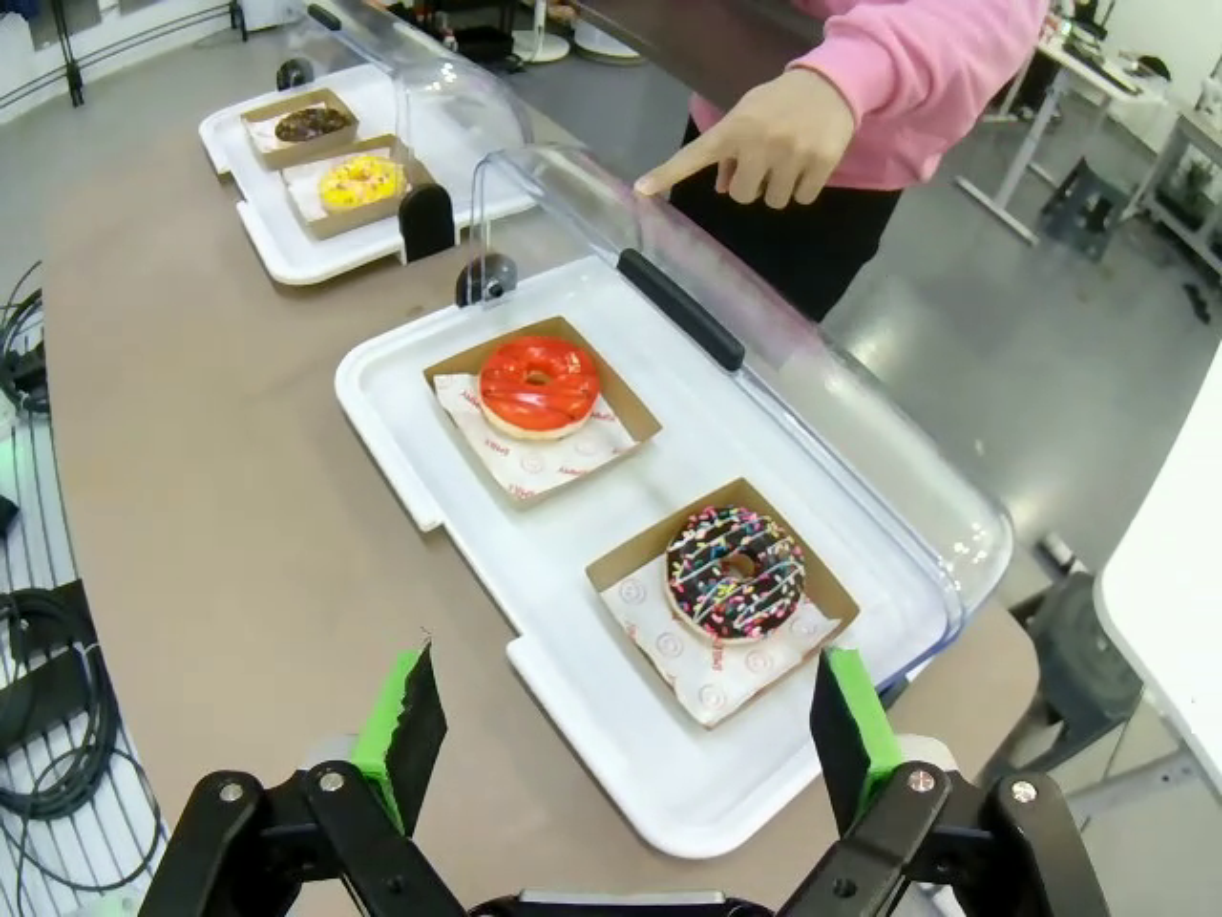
Rotate the picture 270 degrees clockwise. Does the sprinkled donut near <736, 572> end up above or below the red donut near <537, 381>?
A: below
B: above
=> B
Looking at the front of a transparency of this image, is the sprinkled donut near <736, 572> on the right or left of the red donut near <537, 381>?
A: left
B: right
=> B
Compared with the sprinkled donut near <736, 572>, does the red donut near <537, 381> have more room between it and the photo's top edge?
A: no
B: yes
=> A
